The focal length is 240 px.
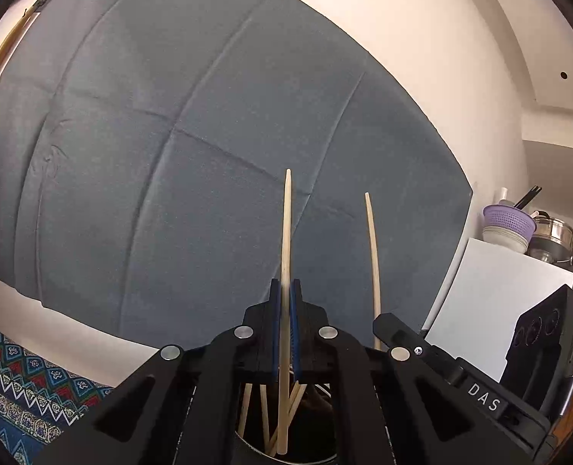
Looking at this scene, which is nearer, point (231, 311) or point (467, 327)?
point (231, 311)

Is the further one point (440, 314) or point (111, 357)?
point (440, 314)

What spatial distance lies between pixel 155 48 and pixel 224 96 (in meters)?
0.124

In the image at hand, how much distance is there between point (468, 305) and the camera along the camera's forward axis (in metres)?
0.577

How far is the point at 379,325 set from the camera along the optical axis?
14.3 centimetres

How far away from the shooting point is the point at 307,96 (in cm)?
30.0

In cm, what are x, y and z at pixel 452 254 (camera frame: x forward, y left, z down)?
(61.3, -52.7, 7.2)

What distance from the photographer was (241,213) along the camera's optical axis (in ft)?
0.980

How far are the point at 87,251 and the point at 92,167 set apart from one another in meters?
0.106

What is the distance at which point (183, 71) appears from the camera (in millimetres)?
222

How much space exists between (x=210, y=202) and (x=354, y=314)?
0.350 meters

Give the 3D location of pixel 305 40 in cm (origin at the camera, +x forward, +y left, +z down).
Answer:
(27.3, -3.1, -29.5)

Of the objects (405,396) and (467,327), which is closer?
(405,396)

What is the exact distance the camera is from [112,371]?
25.3 centimetres

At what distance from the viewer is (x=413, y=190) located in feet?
1.456

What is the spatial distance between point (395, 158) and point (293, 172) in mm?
223

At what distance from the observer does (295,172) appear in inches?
12.55

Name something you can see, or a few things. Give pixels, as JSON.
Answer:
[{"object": "patterned cloth", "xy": [28, 391]}, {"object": "dark round holder", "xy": [285, 460]}]
